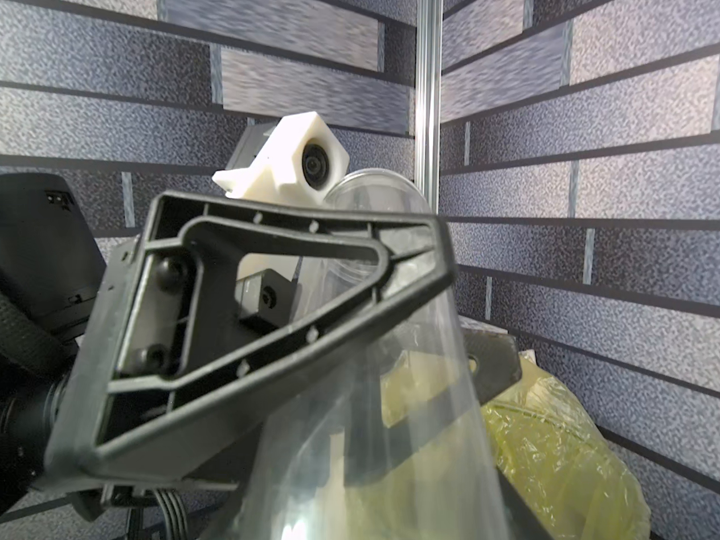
How far forward must the end effector still travel before its fingertips draw even with the yellow bag located at (577, 486)? Tell me briefly.
Answer:
18 cm from the fingertips.
Would the gripper have to move left or right to meet the yellow bag located at (577, 486)? Tell me briefly.
Answer:
The yellow bag located at (577, 486)? right.
